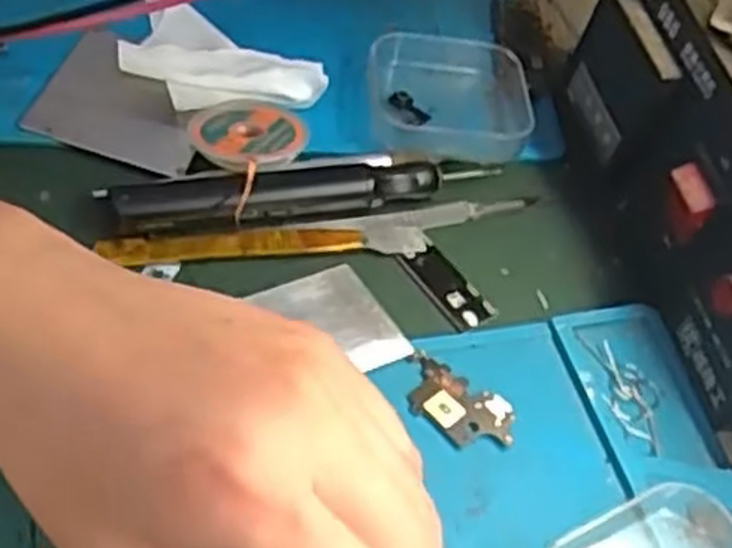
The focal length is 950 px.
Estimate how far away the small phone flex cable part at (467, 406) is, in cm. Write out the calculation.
Edges: (415, 386), (513, 440)
Actual span ≈ 3.6 cm
Span in the image = √((513 − 415)² + (440 − 386)²) = 112 px
Depth = focal length × actual span ÷ span in the image = 950 × 3.6 ÷ 112 = 30.5 cm
